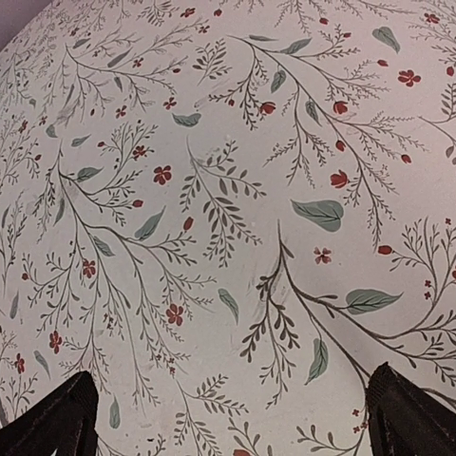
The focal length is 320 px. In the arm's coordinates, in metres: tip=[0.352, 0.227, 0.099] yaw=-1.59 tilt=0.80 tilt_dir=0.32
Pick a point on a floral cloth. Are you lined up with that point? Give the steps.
Floral cloth: at (244, 203)
Going straight down, the gripper lands at: (283, 359)
Offset right in the image ≈ -0.020 m
Offset up in the image ≈ 0.100 m
Image right, in the arm's axes = (cos(yaw), sin(yaw)) = (cos(-1.59), sin(-1.59)) = (-0.019, -1.000)
Image up, in the arm's axes = (-sin(yaw), cos(yaw)) = (1.000, -0.019)
Move = offset right × image right + offset up × image up = -0.020 × (-0.019, -1.000) + 0.100 × (1.000, -0.019) = (0.100, 0.018) m
Target = tip + move = (0.352, 0.227) + (0.100, 0.018) = (0.452, 0.245) m
Length of the move = √(0.100² + 0.018²) = 0.102 m
Lined up (within 0.02 m)? 0.102 ≥ 0.02, so no
